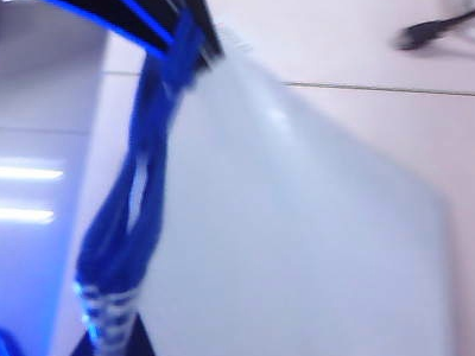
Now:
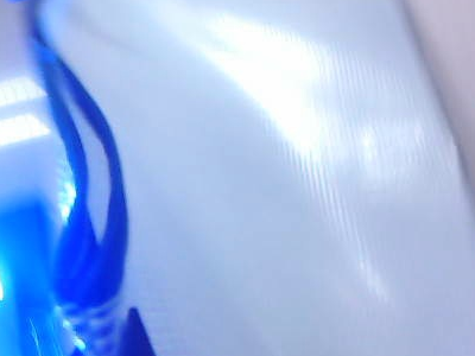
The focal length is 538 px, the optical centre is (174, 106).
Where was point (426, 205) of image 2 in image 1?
out of view
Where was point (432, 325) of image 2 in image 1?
out of view
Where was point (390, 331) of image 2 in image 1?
out of view
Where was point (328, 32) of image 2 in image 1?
[385, 344]
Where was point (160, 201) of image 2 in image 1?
out of view
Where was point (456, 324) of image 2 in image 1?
out of view
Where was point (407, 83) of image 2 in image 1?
out of view
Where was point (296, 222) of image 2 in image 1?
out of view
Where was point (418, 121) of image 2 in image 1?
out of view
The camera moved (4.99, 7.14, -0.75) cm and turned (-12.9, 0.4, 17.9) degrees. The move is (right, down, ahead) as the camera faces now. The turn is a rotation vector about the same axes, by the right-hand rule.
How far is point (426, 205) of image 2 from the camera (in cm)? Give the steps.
Match in image 1: out of view, so can't triangulate
Depth by eye ≈ 30.2 cm
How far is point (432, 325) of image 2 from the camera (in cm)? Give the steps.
Match in image 1: out of view, so can't triangulate
Depth by eye ≈ 27.8 cm
